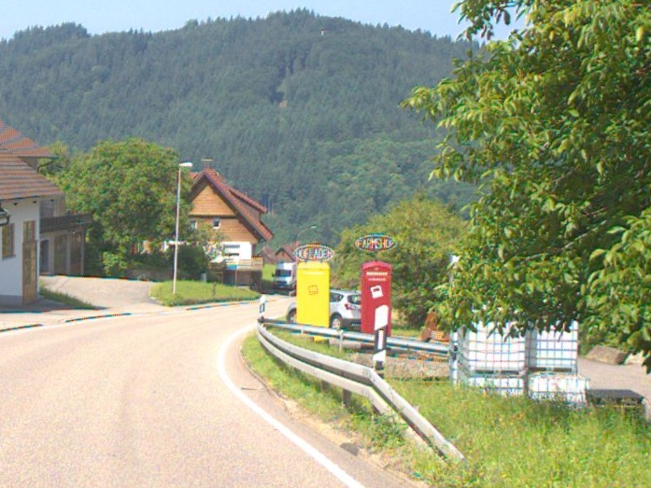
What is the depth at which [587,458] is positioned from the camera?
11.0 m

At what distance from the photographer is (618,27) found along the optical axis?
1215 centimetres

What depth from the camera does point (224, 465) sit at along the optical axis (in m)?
12.7

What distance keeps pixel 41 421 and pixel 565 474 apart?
280 inches

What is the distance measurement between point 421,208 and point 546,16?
60.3 meters

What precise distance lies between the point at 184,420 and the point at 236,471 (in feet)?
15.6

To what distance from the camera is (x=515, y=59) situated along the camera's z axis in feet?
46.1

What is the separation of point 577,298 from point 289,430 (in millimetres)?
3492

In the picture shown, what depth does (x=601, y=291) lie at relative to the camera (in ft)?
45.1

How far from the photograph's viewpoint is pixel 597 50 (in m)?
12.4

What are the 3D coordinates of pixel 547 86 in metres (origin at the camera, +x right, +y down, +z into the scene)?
(1.95, -1.33, 13.79)

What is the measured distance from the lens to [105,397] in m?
20.1

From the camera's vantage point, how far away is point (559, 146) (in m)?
13.8

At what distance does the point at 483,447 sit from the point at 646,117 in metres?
3.35

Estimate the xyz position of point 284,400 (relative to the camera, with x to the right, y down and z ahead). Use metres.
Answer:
(-0.56, 2.04, 20.63)

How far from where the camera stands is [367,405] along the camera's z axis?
17117 mm

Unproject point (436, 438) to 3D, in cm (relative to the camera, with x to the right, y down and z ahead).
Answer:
(89, 150, 1245)
